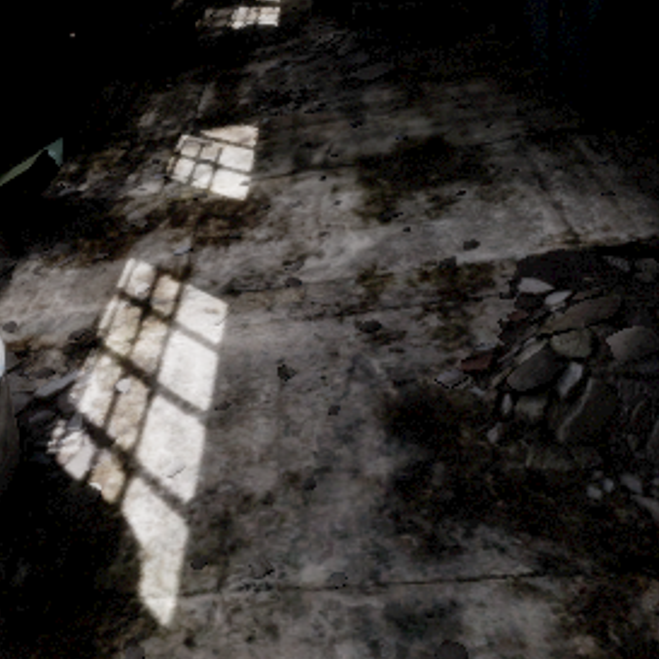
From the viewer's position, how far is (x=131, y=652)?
4.15m

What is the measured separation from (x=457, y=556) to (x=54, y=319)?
181 inches

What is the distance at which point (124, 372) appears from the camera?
21.0ft

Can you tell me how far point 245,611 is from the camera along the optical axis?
4343 millimetres

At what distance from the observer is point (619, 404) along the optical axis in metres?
5.10

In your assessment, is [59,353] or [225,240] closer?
[59,353]

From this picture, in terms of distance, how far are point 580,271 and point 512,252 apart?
64 cm

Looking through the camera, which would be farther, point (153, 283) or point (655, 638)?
point (153, 283)

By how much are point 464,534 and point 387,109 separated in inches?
300

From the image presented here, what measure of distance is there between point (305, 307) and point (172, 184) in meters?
3.87

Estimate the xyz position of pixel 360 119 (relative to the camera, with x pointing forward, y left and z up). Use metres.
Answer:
(10.80, -0.36, 2.96)

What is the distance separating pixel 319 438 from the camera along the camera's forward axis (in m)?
5.45

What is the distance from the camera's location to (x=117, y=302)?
7416 mm

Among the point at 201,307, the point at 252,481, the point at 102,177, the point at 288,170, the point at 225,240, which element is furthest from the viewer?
the point at 102,177

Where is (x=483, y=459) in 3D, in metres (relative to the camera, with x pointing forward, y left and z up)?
(5.13, -0.92, -0.80)

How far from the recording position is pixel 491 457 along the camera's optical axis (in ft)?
16.9

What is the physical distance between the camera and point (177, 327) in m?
6.89

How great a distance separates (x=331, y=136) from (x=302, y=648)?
299 inches

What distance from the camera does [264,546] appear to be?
4.71 metres

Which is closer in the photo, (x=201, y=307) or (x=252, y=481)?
(x=252, y=481)

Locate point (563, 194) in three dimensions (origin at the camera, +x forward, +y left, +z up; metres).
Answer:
(8.03, -2.23, 1.37)

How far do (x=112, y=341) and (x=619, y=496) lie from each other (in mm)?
4224

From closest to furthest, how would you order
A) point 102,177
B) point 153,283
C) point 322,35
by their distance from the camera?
point 153,283 < point 102,177 < point 322,35
